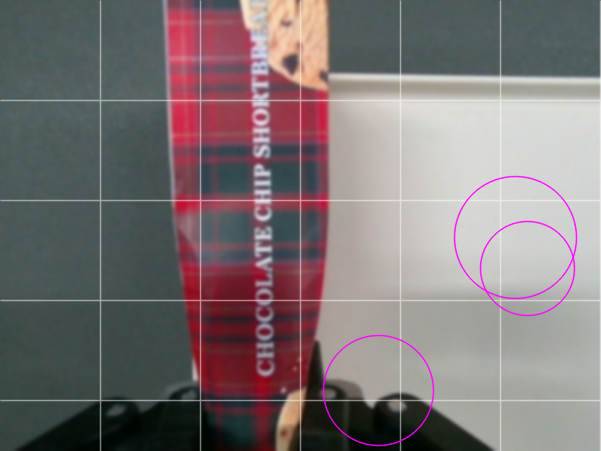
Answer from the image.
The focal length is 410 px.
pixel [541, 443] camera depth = 217 millimeters
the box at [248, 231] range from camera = 89 millimeters
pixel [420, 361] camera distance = 213 millimeters
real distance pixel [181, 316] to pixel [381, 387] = 110 millimeters
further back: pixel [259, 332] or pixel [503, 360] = pixel [503, 360]
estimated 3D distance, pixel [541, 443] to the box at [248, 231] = 220 millimeters
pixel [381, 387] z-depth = 212 millimeters
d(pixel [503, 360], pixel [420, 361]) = 44 millimeters
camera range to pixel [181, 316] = 208 millimeters
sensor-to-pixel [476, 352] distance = 213 millimeters
